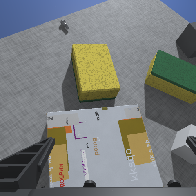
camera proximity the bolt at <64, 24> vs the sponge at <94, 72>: The sponge.
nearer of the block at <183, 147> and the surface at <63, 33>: The block at <183, 147>.
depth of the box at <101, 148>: 21.1 centimetres.
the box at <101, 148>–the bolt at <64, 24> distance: 25.2 centimetres.
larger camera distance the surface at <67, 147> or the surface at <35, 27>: The surface at <35, 27>.
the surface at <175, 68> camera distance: 29.0 centimetres.
